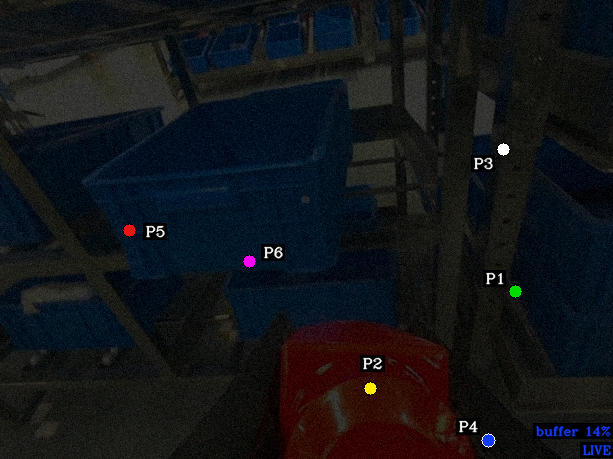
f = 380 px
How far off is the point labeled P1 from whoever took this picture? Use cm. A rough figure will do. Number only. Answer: 90
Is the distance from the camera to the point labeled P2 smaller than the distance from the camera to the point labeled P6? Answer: Yes
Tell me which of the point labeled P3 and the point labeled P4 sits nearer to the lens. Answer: point labeled P4
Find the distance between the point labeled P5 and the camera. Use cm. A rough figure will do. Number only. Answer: 54
